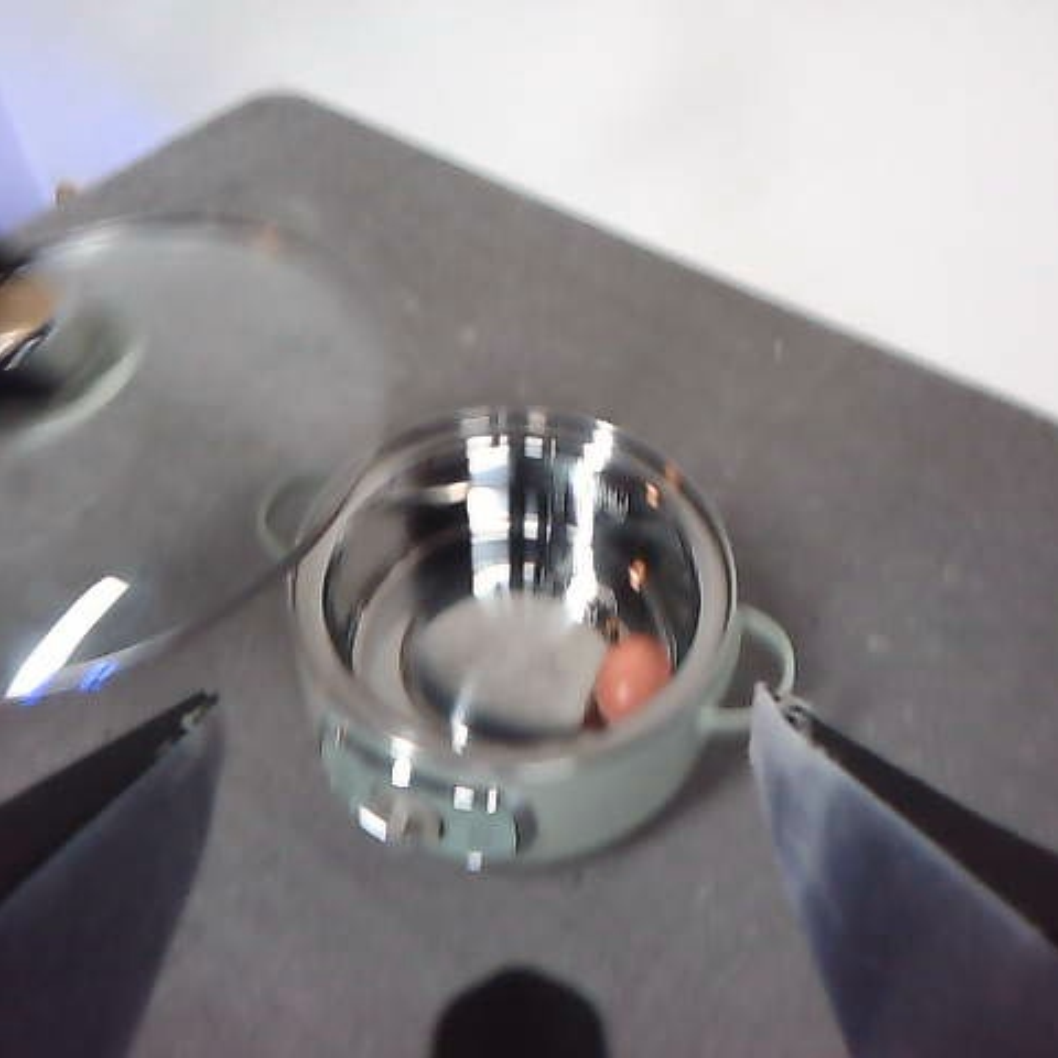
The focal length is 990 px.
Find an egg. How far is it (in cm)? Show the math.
Pixel: (631, 673)
Edge pixels: (595, 708), (660, 642)
Apparent size = √((660 − 595)² + (708 − 642)²) = 93 px
Physical size ≈ 5.2 cm
Distance from the camera = focal length × physical size ÷ apparent size = 990 × 5.2 ÷ 93 = 55.4 cm
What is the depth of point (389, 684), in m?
0.596
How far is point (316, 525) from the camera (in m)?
0.548
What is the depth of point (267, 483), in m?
0.741
